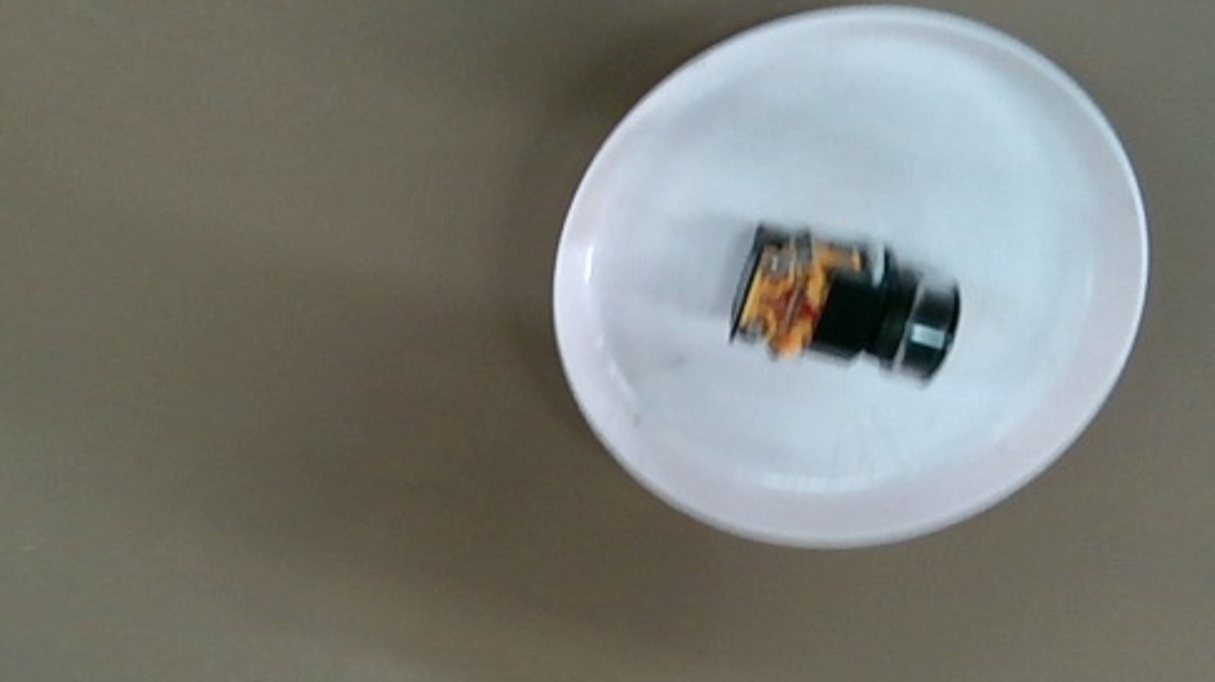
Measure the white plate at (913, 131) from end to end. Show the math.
Physical size ≈ 18.5 cm
Opposite edges: (554, 277), (1146, 277)
Apparent size = 1146 − 554 = 592 px
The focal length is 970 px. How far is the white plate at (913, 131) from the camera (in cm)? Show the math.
Depth = focal length × physical size ÷ apparent size = 970 × 18.5 ÷ 592 = 30.3 cm
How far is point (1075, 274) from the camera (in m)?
0.309
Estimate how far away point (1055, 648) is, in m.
0.387
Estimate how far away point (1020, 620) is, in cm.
38.2
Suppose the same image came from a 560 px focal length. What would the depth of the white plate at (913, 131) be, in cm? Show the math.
Depth = focal length × physical size ÷ apparent size = 560 × 18.5 ÷ 592 = 17.5 cm
